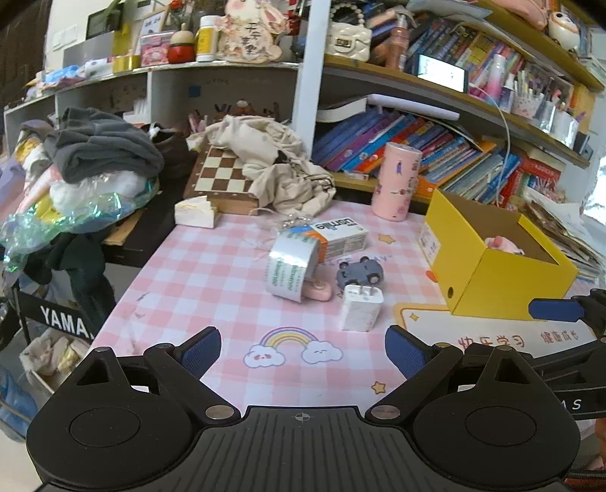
Suppose a light puff of air blows the pink cylinder at x=396, y=181 slightly toward the camera's left. Do the pink cylinder at x=396, y=181 and the tape roll at x=289, y=267 end up closer together or further apart?
[a] closer together
[b] further apart
-> a
Would the tape roll at x=289, y=267 lead if the pink cylinder at x=396, y=181 and the tape roll at x=289, y=267 got reeled in toward the camera together?
[a] no
[b] yes
-> b
